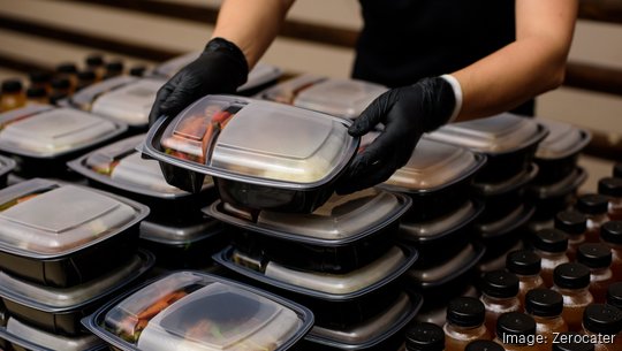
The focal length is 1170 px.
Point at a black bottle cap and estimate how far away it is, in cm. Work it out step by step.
Location: (425, 337)
Edges: (406, 337), (444, 337)
Size in the image = 444 - 406 = 38 px
Physical size ≈ 3.8 cm
Depth = focal length · physical size / size in the image = 1170 · 3.8 / 38 = 117.0 cm
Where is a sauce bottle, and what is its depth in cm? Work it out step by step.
Location: (573, 292)
Edges: (571, 262), (576, 330)
Size in the image = √((576 - 571)² + (330 - 262)²) = 68 px
Physical size ≈ 7.4 cm
Depth = focal length · physical size / size in the image = 1170 · 7.4 / 68 = 127.3 cm
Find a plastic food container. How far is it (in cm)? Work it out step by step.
Location: (252, 151)
Edges: (146, 139), (349, 160)
Size in the image = √((349 - 146)² + (160 - 139)²) = 204 px
Physical size ≈ 21.5 cm
Depth = focal length · physical size / size in the image = 1170 · 21.5 / 204 = 123.3 cm
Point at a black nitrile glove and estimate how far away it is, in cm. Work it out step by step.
Location: (396, 130)
Edges: (338, 192), (444, 79)
Size in the image = √((444 - 338)² + (192 - 79)²) = 155 px
Physical size ≈ 16.9 cm
Depth = focal length · physical size / size in the image = 1170 · 16.9 / 155 = 127.6 cm
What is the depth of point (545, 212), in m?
1.524
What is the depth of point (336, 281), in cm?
123.1
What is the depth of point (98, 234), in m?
1.240
